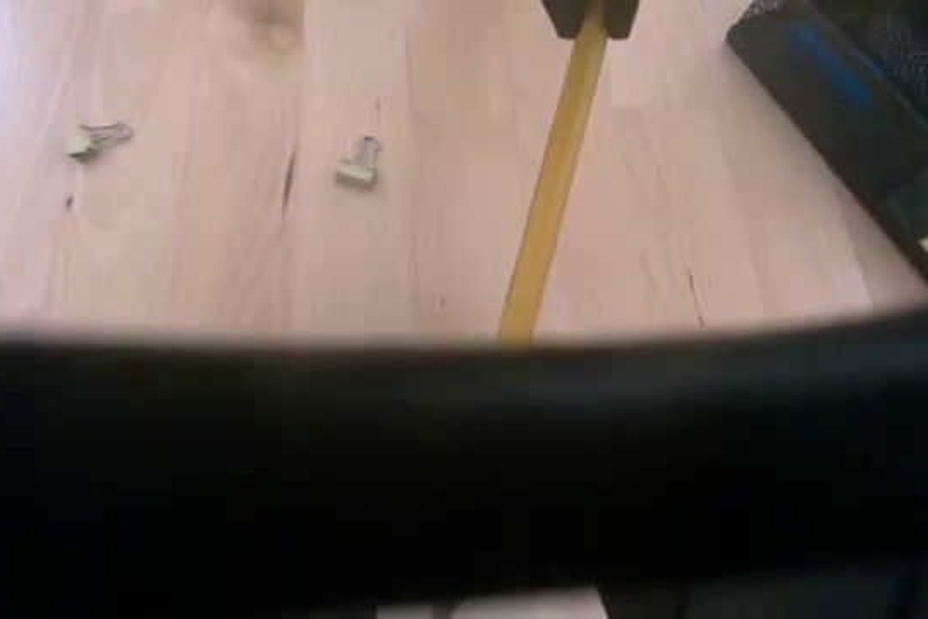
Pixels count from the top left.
- Going by the image alone, is the small scrap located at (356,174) on the right or the left of the black organizer located at (856,61)?
= left
- The small scrap won't move. To reach it, does the black organizer located at (856,61) go up or down in the image?
= down
- Is 70 mm forward too short, in the sense that the gripper's fingertips would stop short of the small scrap?
= yep
- Does a 97 mm forward stroke of the gripper carry the fingertips past the black organizer located at (856,61)?
= nope
